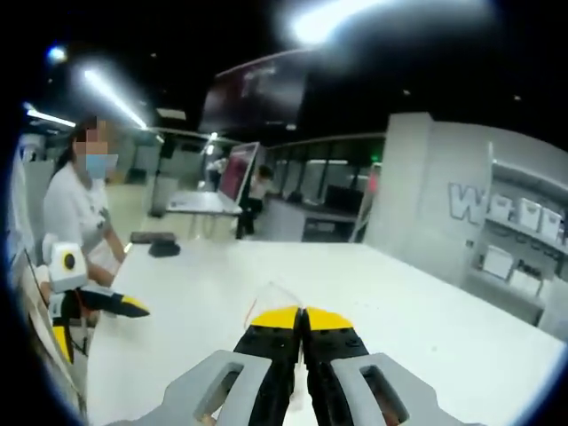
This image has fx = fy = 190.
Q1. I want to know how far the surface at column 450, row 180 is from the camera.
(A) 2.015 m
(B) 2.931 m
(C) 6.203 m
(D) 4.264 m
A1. A

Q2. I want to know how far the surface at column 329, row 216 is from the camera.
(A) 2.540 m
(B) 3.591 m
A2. A

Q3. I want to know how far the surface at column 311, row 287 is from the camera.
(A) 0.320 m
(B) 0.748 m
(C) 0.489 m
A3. C

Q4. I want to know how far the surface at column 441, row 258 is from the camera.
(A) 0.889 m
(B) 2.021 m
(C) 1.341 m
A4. B

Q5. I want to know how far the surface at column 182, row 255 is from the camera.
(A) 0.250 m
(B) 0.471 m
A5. B

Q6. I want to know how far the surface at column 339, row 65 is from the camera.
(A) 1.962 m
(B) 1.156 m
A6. A

